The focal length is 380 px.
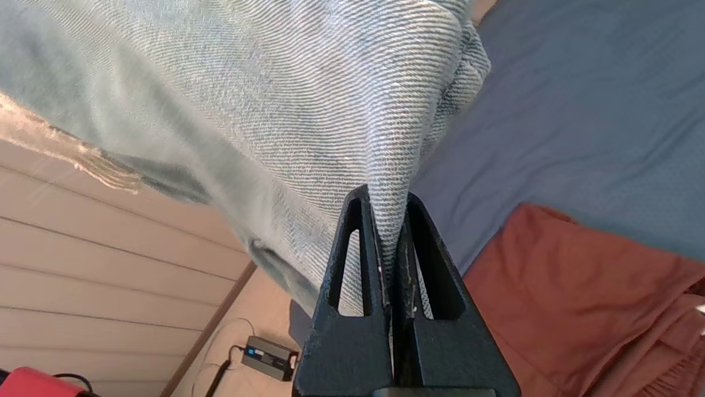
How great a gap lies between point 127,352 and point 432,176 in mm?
1319

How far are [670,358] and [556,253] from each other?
0.146 m

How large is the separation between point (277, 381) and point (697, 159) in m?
1.414

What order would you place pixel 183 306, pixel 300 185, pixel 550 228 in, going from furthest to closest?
pixel 183 306, pixel 550 228, pixel 300 185

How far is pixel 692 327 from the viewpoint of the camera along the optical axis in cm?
36.2

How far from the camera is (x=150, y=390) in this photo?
58.91 inches

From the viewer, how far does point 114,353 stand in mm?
1309

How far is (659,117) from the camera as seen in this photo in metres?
0.476

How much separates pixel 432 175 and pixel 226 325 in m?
1.322

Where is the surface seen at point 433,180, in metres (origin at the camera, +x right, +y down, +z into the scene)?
(0.136, -0.030, 0.637)

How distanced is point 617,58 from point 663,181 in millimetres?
202

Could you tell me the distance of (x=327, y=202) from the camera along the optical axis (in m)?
0.151

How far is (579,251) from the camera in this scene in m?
0.450

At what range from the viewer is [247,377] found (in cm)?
149.3

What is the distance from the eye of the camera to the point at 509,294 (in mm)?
488

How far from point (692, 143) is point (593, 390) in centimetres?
30.8

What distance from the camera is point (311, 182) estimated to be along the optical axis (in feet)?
0.502

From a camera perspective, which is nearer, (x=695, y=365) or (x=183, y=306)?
(x=695, y=365)

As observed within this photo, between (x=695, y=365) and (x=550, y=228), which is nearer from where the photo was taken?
(x=695, y=365)

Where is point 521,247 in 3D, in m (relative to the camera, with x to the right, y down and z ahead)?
(0.218, 0.064, 0.490)

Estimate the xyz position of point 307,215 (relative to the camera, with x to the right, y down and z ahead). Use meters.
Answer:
(-0.020, 0.008, 0.167)

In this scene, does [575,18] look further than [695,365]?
Yes

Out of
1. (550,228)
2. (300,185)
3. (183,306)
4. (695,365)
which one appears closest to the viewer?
(300,185)
